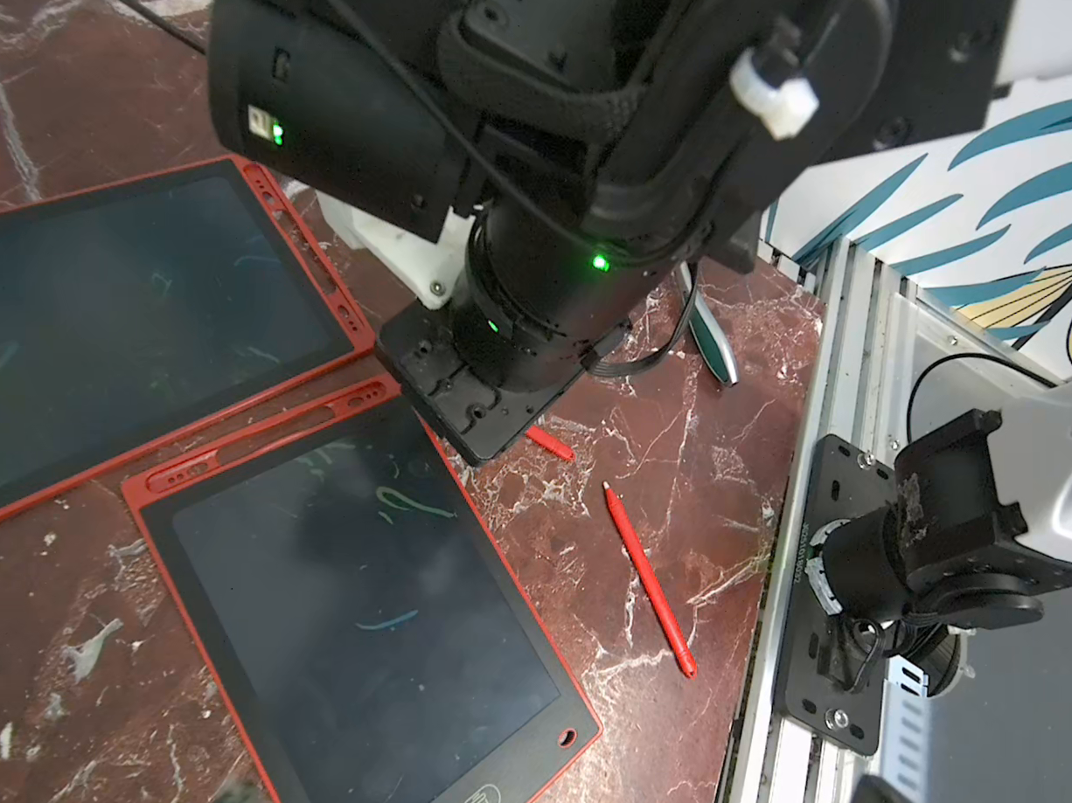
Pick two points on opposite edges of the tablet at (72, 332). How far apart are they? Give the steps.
Real size ≈ 14.3 cm
Endpoints: (17, 209), (129, 457)
Size in pixels = sqrt((129 - 17)^2 + (457 - 209)^2) = 272 px
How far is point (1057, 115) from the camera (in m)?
0.42
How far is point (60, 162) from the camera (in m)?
0.32
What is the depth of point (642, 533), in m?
0.37
